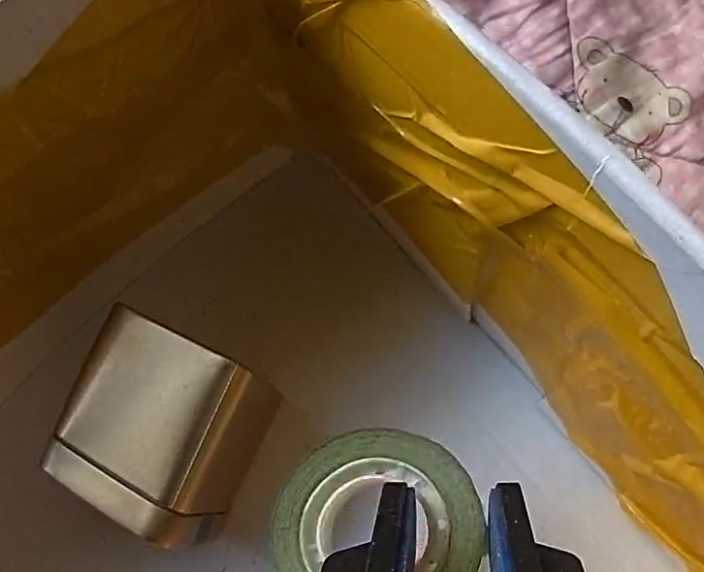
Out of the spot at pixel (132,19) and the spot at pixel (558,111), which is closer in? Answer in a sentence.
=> The spot at pixel (558,111) is closest.
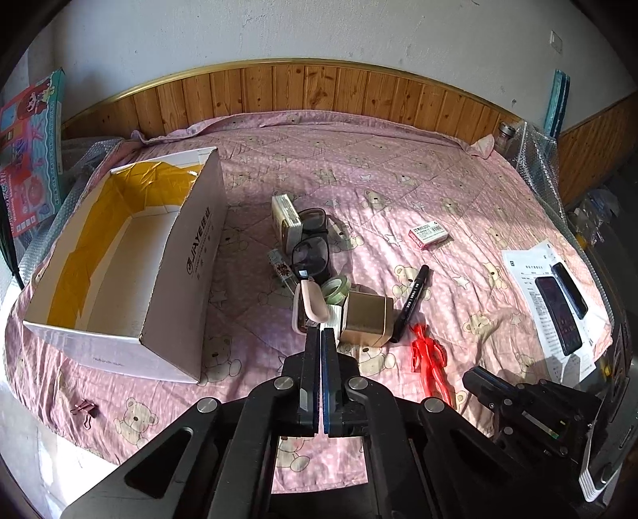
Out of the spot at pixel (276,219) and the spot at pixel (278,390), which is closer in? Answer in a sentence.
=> The spot at pixel (278,390) is closest.
